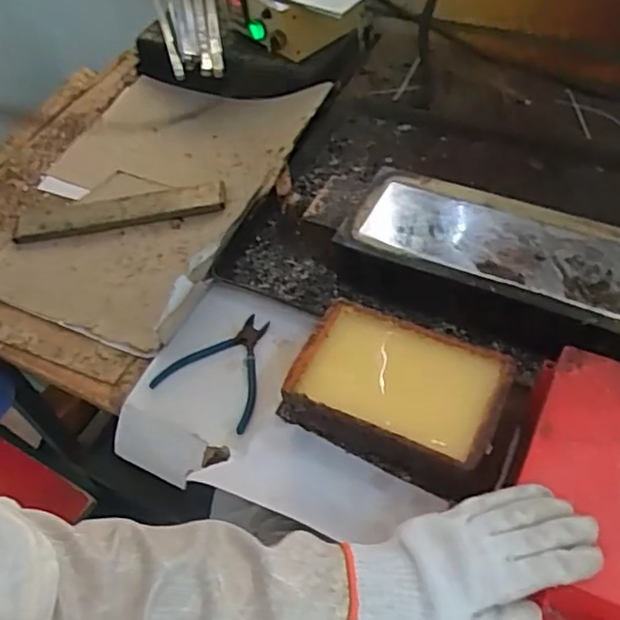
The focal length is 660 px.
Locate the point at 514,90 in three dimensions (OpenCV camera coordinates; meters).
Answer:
(0.330, -0.355, 1.069)

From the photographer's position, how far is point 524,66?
1098 millimetres

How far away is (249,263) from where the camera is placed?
857 millimetres

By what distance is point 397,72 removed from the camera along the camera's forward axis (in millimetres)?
1130

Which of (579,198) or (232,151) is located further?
(232,151)

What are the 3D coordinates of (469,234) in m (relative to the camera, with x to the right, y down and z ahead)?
(0.181, -0.085, 0.744)

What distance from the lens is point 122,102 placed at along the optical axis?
115.0 cm

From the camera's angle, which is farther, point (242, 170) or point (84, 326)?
point (242, 170)

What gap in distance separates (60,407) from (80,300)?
641mm

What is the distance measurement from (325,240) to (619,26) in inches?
23.50

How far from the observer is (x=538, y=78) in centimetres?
107.3

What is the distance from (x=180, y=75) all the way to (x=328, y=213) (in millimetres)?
435

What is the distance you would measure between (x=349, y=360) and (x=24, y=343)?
439 mm

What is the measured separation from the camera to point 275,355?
0.76m

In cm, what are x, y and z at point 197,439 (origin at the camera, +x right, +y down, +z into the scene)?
(-12.0, 13.8, 69.9)

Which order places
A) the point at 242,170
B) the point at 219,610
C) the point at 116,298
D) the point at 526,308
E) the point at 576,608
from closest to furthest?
the point at 219,610
the point at 576,608
the point at 526,308
the point at 116,298
the point at 242,170

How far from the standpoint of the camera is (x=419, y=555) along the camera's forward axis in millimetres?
457

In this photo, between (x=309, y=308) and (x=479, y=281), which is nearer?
(x=479, y=281)

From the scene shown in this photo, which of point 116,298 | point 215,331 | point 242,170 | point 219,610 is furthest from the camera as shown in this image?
point 242,170

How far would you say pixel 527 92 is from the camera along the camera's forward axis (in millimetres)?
1059

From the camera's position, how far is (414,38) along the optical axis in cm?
117.9

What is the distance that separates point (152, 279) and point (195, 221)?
0.11 m

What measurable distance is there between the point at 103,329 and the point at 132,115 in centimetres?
45.6
